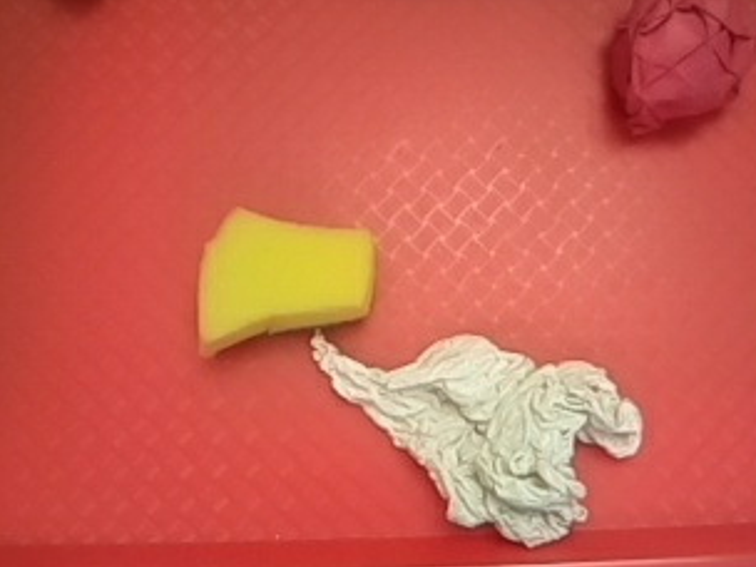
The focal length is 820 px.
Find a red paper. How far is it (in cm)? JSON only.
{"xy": [677, 53], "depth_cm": 28.7}
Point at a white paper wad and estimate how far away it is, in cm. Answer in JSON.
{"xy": [491, 424], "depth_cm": 28.6}
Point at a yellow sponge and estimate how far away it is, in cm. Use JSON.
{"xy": [282, 282], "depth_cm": 28.4}
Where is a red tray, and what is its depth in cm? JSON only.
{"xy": [1, 252], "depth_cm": 29.6}
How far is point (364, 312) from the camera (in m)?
0.287
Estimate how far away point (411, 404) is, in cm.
29.0
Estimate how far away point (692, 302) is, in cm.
29.8
